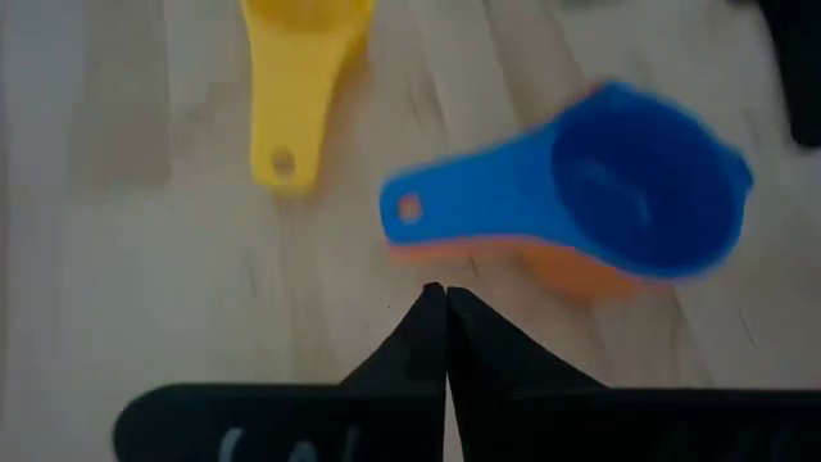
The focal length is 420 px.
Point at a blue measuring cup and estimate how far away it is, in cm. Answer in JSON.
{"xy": [620, 185], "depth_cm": 20.5}
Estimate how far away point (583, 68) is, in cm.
25.2
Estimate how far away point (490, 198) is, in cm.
15.5
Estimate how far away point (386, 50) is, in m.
0.239
